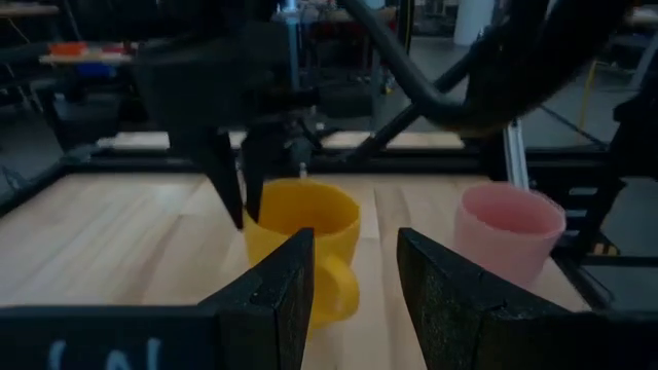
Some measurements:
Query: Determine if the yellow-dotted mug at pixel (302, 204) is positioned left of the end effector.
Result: Yes
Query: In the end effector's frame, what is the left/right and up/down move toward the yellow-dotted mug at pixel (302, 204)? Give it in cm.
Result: 3.5 cm to the left and 5.5 cm down
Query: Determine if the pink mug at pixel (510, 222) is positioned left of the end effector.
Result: No
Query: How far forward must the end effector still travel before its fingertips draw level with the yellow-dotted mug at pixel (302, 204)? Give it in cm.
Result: About 16.8 cm
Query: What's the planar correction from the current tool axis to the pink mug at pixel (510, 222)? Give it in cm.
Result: 17.3 cm to the right and 9.3 cm down
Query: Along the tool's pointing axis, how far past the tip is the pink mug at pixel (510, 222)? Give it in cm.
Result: About 21.1 cm
